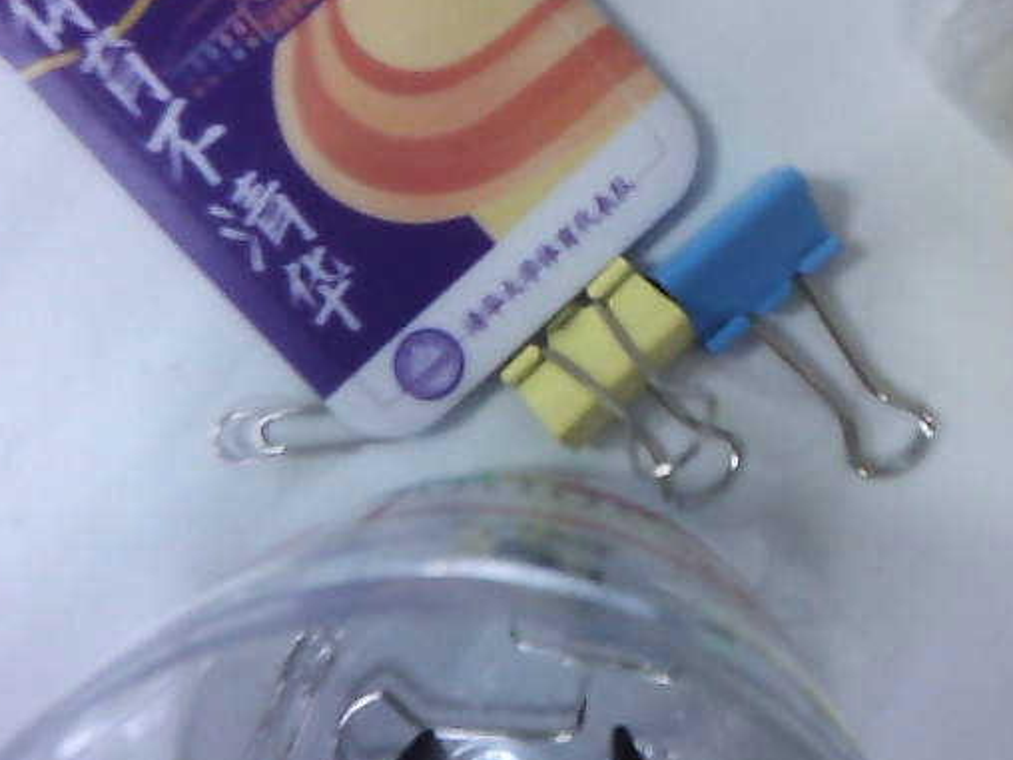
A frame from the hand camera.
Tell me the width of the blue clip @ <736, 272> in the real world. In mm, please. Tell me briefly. About 16 mm across.
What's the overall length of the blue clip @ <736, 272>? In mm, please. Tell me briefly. 25 mm or so.
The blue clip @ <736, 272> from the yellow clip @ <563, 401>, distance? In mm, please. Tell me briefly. My estimate is 32 mm.
